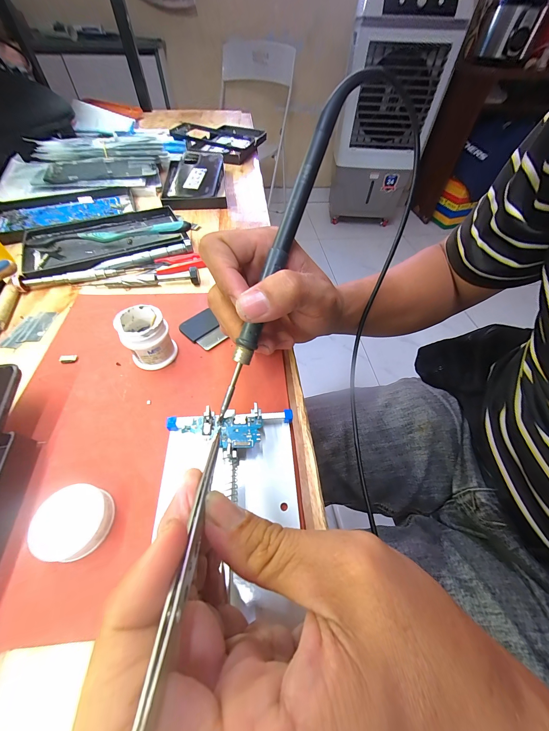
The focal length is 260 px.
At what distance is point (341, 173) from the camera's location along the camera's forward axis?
148.0 cm

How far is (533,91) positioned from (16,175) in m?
1.992

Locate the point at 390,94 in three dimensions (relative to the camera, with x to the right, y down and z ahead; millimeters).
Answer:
(514, -1204, 1162)

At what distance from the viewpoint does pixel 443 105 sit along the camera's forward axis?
1.329 metres

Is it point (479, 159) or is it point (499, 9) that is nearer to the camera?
point (499, 9)

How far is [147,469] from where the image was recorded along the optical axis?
0.537 feet

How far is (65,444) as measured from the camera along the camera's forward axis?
17.1 cm

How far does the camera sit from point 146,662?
6.2 cm

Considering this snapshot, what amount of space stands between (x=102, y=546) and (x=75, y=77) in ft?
5.046

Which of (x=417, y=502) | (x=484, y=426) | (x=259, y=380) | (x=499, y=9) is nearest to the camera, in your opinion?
(x=259, y=380)

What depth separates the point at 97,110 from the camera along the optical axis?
59.2 centimetres

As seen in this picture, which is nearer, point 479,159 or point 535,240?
point 535,240

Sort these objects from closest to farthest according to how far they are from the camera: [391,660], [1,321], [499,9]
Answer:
[391,660]
[1,321]
[499,9]

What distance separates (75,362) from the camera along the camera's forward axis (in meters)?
0.210

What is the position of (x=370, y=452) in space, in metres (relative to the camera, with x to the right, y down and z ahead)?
(0.116, 0.105, 0.317)

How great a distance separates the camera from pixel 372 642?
0.072 m

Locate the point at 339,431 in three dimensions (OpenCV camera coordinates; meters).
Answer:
(0.079, 0.080, 0.318)

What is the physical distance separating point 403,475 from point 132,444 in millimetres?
307

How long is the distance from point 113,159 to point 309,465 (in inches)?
21.50

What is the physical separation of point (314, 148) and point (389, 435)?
29.6 cm

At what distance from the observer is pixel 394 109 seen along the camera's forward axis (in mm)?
1209

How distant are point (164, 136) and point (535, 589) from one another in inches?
33.01

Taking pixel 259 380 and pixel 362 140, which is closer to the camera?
pixel 259 380
